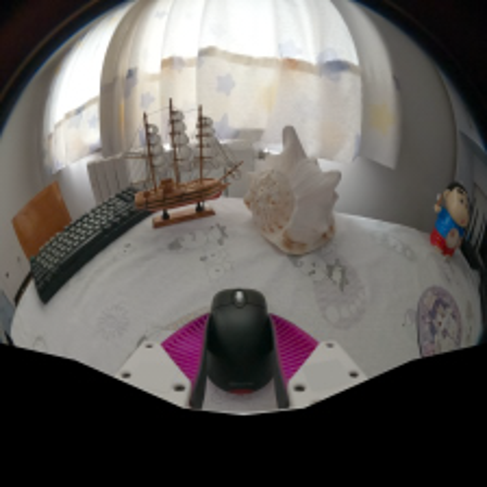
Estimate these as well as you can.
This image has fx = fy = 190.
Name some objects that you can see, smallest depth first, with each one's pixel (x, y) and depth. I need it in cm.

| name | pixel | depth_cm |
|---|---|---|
| large white seashell | [292, 201] | 28.4 |
| wooden model sailing ship | [179, 179] | 32.7 |
| white radiator | [240, 151] | 52.7 |
| white radiator | [107, 177] | 66.3 |

